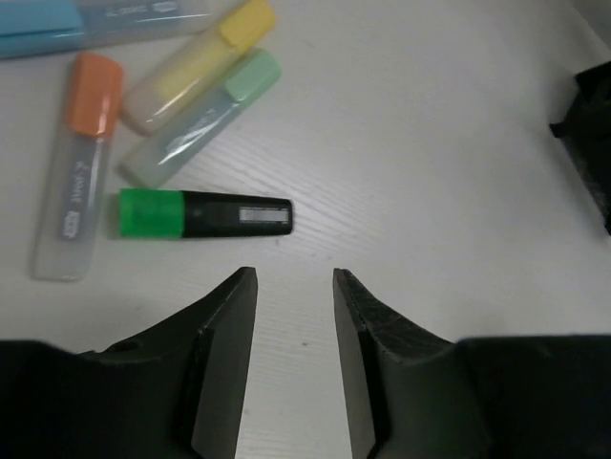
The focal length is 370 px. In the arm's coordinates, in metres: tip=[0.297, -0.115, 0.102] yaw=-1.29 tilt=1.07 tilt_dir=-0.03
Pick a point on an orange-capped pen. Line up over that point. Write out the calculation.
Orange-capped pen: pixel (71, 212)
Spot straight below the gripper: (223, 274)
Offset right in the picture ≈ -0.082 m
Offset up in the picture ≈ 0.032 m
Picture right, in the arm's axes = (cos(yaw), sin(yaw)) = (cos(-1.29), sin(-1.29)) = (0.277, -0.961)
Picture up, in the arm's axes = (-sin(yaw), cos(yaw)) = (0.961, 0.277)
Move = offset right * picture right + offset up * picture up = -0.082 * (0.277, -0.961) + 0.032 * (0.961, 0.277) = (0.008, 0.088) m
New position = tip + move = (0.297, -0.115) + (0.008, 0.088) = (0.305, -0.027) m
Distance to move = sqrt(0.008^2 + 0.088^2) = 0.088 m
Lined up before moving (within 0.02 m)? 0.088 >= 0.02, so no
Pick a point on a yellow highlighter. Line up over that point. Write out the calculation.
Yellow highlighter: pixel (166, 91)
Spot straight below the gripper: (223, 274)
Offset right in the picture ≈ -0.040 m
Offset up in the picture ≈ 0.104 m
Picture right, in the arm's axes = (cos(yaw), sin(yaw)) = (cos(-1.29), sin(-1.29)) = (0.277, -0.961)
Picture up, in the arm's axes = (-sin(yaw), cos(yaw)) = (0.961, 0.277)
Move = offset right * picture right + offset up * picture up = -0.040 * (0.277, -0.961) + 0.104 * (0.961, 0.277) = (0.089, 0.067) m
New position = tip + move = (0.297, -0.115) + (0.089, 0.067) = (0.386, -0.048) m
Distance to move = sqrt(0.089^2 + 0.067^2) = 0.111 m
Lined up before moving (within 0.02 m)? 0.111 >= 0.02, so no
